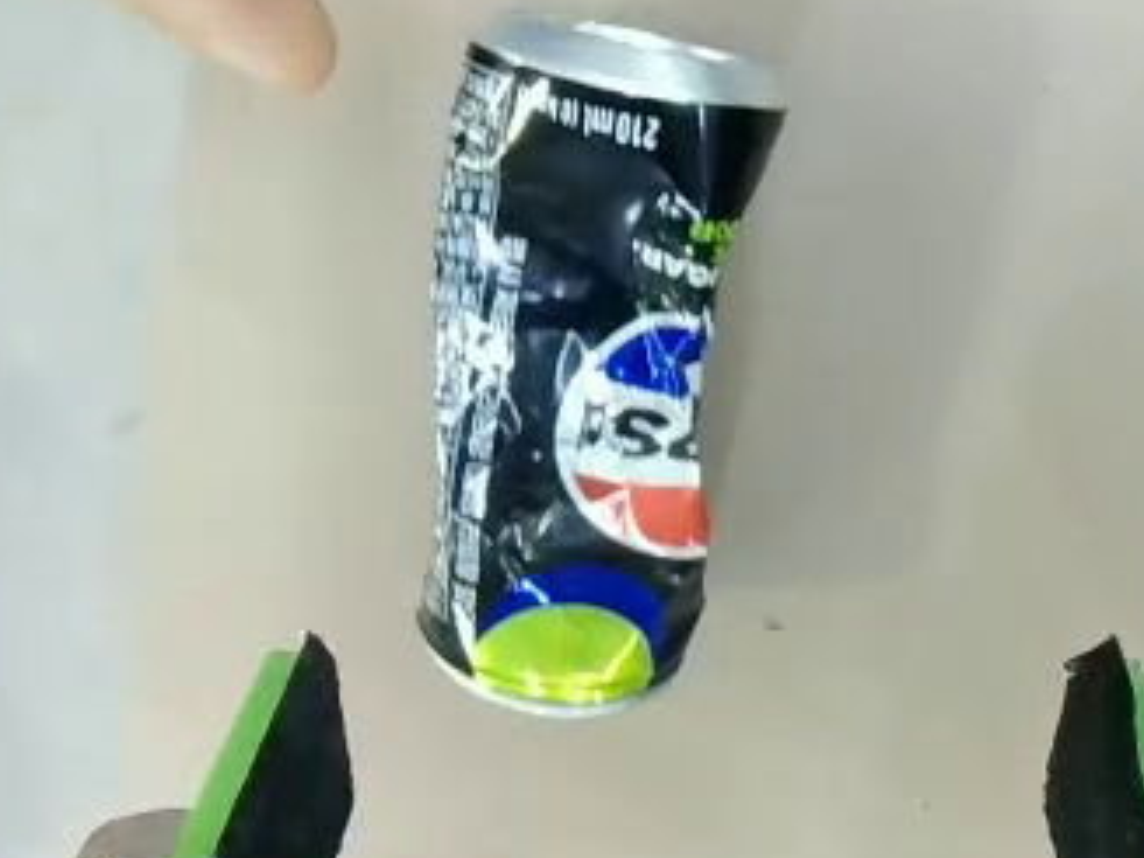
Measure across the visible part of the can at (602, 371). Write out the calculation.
Real span ≈ 4.3 cm
Opposite edges: (435, 344), (701, 388)
Span in pixels = √((701 − 435)² + (388 − 344)²) = 270 px
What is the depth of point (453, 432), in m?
0.20
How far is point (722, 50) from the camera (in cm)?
22.2
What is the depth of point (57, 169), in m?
1.20
